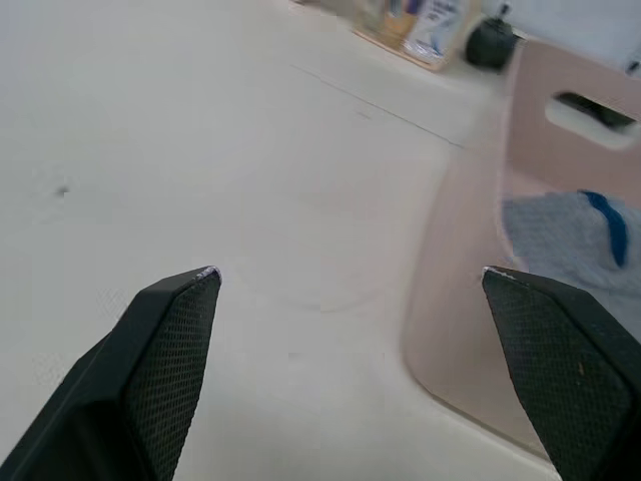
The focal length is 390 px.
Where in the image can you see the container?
[455,271]

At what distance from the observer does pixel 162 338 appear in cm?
6.6

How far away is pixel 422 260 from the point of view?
0.735ft

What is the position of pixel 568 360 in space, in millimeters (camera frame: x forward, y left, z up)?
(68, -44, -21)

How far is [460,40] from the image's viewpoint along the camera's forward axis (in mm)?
404

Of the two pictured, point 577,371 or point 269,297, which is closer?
point 577,371

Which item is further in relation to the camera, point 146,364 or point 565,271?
point 565,271

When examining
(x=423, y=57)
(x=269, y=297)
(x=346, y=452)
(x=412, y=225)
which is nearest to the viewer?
(x=346, y=452)

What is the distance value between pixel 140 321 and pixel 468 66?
0.478m

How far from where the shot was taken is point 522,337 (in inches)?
3.26

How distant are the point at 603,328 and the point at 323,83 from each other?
12.10 inches

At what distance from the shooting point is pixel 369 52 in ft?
1.309

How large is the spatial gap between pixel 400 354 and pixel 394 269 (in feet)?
0.164

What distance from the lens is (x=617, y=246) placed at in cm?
19.2

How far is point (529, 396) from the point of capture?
3.12 inches

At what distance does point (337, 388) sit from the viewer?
0.168 metres

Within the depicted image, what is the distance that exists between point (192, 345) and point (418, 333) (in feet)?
0.388

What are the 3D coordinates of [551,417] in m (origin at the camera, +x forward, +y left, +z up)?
(0.072, -0.043, -0.033)
